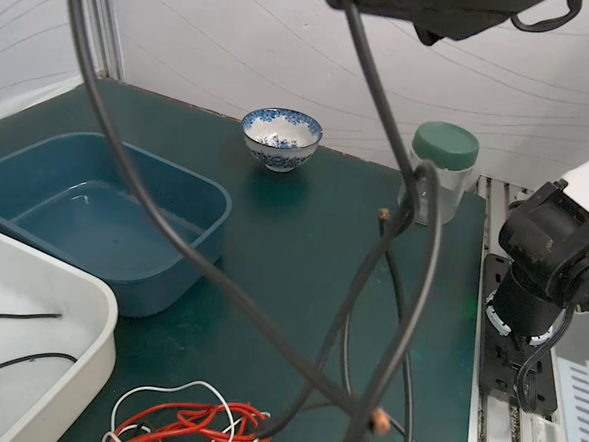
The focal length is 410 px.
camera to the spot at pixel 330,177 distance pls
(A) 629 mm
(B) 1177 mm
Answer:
A
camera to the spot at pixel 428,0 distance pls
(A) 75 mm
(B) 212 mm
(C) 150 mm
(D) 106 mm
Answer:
D
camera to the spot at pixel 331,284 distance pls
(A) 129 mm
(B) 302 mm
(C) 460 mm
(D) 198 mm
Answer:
C
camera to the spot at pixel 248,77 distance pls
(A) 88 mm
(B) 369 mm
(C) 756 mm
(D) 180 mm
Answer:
C
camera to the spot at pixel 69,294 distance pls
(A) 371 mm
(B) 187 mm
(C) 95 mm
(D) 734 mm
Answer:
A
